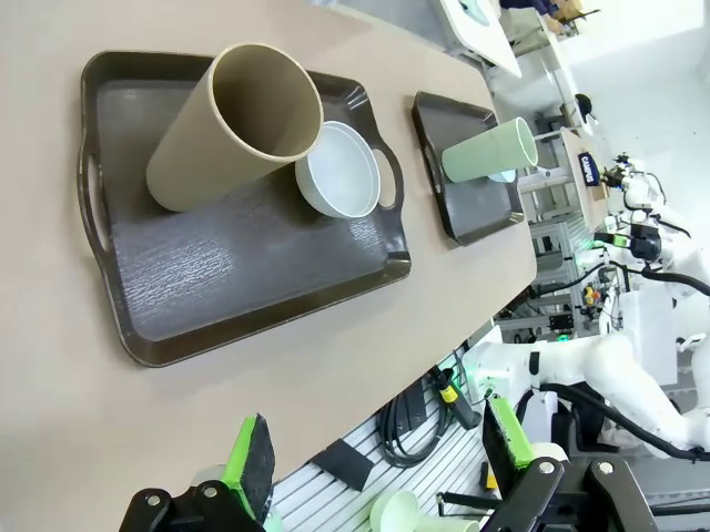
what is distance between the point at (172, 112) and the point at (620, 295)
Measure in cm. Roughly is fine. 285 cm
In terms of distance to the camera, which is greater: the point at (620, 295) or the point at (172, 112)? the point at (620, 295)
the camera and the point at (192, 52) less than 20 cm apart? no
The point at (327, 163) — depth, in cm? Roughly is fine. 46 cm
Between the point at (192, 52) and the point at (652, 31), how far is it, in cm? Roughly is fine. 478 cm
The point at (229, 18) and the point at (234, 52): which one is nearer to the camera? the point at (234, 52)
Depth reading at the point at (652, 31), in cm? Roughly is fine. 279 cm
